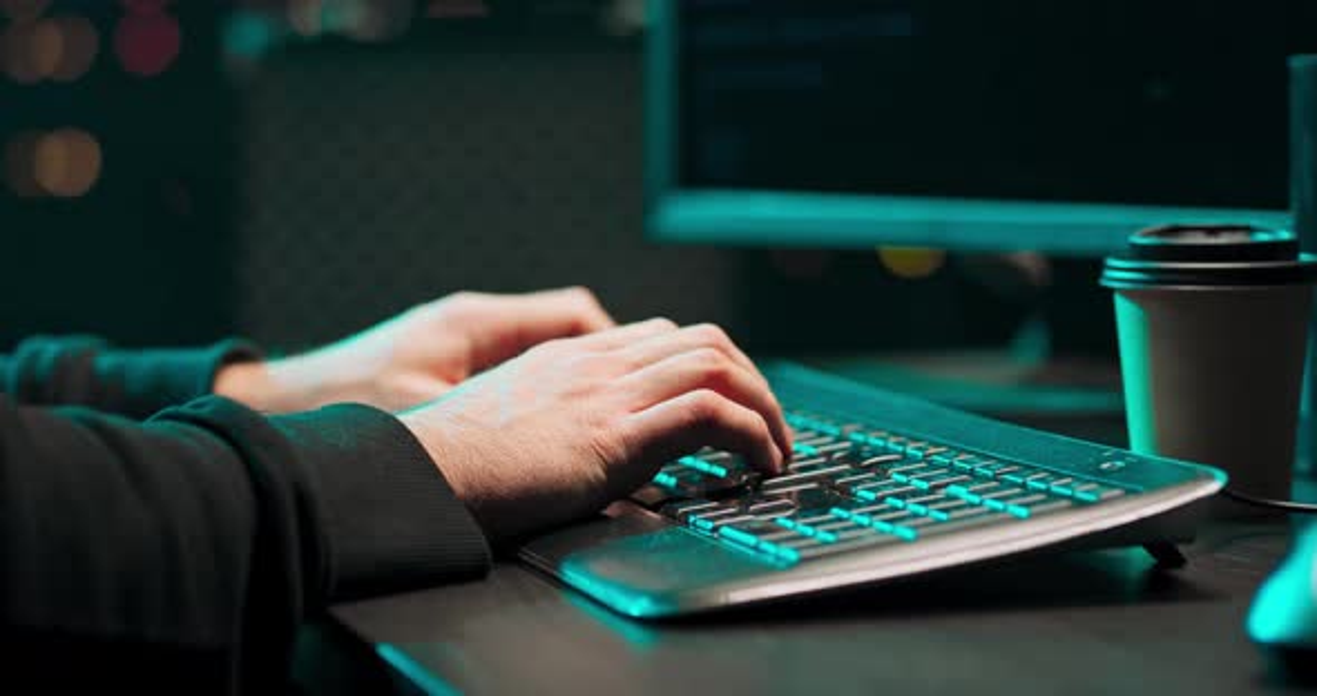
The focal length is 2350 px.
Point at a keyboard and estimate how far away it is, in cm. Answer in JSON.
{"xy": [862, 505], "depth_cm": 84.9}
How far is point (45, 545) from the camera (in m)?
0.758
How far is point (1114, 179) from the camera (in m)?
1.132
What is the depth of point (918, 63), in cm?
122.5
